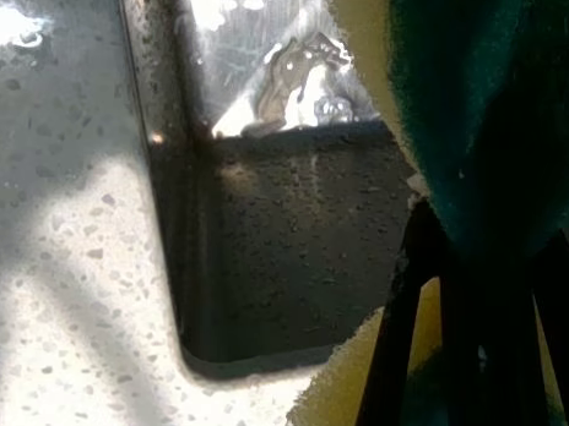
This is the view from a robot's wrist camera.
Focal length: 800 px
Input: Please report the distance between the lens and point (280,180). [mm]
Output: Looks like 448 mm.
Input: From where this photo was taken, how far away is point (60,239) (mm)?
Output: 265 mm or so.
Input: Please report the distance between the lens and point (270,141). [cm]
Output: It's about 48.0 cm away.
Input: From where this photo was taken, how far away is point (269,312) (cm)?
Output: Point (269,312) sits about 33.5 cm away.
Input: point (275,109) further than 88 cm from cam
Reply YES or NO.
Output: NO
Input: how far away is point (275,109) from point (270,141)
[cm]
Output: Best guess: 1.9 cm.
